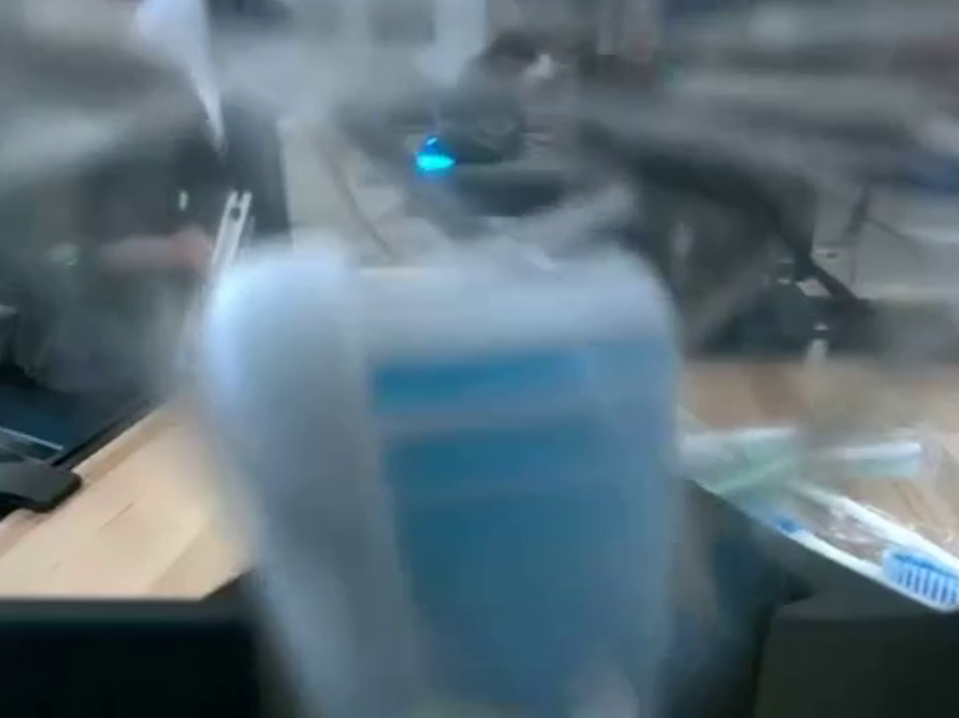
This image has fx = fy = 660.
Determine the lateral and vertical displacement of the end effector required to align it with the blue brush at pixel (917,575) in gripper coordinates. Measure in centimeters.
right 15.9 cm; down 10.5 cm

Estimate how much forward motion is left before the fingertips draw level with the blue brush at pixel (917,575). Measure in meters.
0.101 m

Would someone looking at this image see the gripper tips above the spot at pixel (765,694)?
yes

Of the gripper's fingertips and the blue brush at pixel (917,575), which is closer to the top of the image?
the gripper's fingertips

